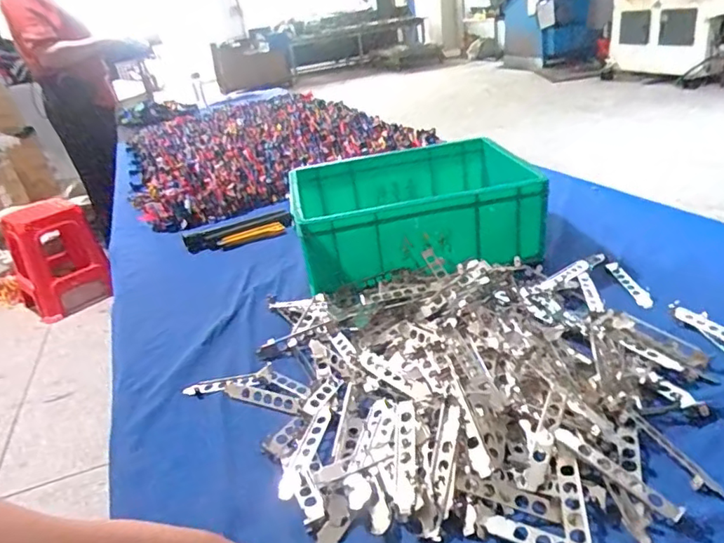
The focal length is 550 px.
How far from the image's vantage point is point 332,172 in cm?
111.0

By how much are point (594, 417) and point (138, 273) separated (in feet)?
2.919

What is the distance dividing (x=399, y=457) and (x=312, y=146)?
4.698ft

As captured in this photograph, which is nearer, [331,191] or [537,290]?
[537,290]

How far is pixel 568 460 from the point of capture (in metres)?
0.519

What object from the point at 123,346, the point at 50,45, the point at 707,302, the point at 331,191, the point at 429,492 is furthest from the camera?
the point at 50,45

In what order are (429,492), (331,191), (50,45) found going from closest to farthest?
(429,492) → (331,191) → (50,45)

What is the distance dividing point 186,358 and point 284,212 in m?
0.542

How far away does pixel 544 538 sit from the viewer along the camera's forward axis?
45.8 cm

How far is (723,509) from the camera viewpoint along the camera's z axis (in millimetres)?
469

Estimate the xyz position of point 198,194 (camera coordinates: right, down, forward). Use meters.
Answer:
(-0.427, -0.201, 1.430)

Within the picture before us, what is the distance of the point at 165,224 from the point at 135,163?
0.869 meters

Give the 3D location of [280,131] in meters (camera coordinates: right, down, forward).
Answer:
(-0.313, -0.541, 2.114)

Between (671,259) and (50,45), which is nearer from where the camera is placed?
(671,259)

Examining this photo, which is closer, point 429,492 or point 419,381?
point 429,492

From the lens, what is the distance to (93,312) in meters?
2.627

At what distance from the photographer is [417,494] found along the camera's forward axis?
19.90 inches

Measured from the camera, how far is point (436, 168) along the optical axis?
1.134 m

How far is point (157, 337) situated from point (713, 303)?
2.694 feet

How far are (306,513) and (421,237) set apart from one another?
0.484 m

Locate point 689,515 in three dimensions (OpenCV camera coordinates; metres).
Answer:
(0.278, 0.207, 0.463)

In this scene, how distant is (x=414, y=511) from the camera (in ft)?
1.621

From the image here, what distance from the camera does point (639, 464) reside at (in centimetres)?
51.9
